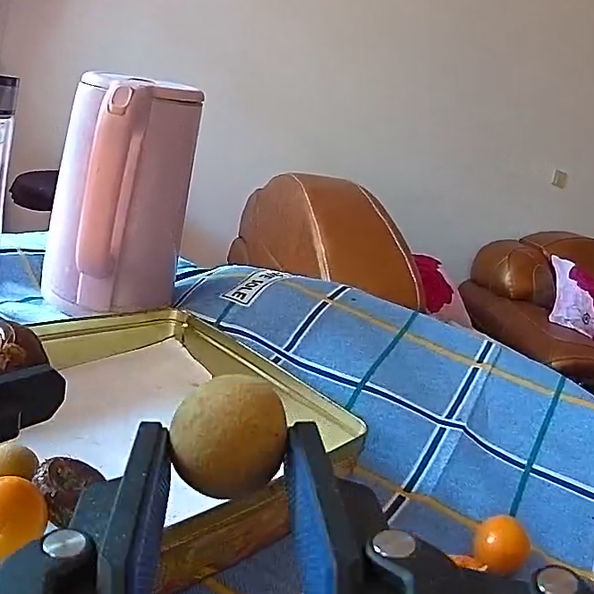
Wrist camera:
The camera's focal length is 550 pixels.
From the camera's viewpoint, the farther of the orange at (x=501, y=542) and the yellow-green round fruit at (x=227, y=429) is the orange.
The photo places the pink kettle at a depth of 42cm.
